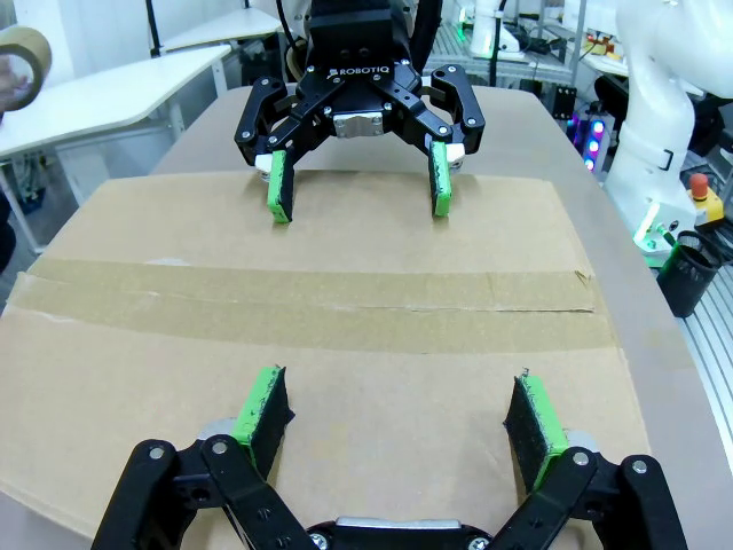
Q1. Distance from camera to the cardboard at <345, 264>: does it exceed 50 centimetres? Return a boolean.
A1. false

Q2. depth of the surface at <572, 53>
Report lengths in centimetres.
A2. 132.0 centimetres

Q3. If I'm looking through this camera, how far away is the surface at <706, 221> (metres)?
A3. 0.563 metres

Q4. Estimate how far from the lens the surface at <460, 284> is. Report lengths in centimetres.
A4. 19.7 centimetres

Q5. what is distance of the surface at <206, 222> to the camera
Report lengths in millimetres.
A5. 239 millimetres

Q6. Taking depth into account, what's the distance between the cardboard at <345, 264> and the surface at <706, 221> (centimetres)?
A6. 72.0 centimetres

